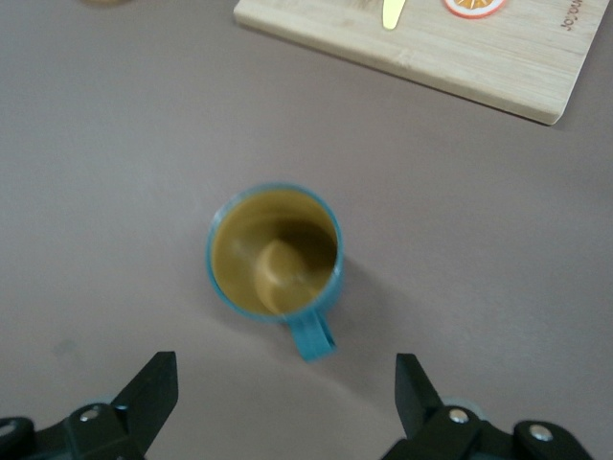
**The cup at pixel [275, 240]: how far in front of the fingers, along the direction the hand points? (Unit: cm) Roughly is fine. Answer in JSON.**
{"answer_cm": 15}

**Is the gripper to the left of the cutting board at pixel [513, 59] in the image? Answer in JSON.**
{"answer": true}

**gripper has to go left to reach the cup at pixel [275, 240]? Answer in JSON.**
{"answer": true}

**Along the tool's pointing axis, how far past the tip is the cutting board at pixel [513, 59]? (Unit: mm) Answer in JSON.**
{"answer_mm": 179}

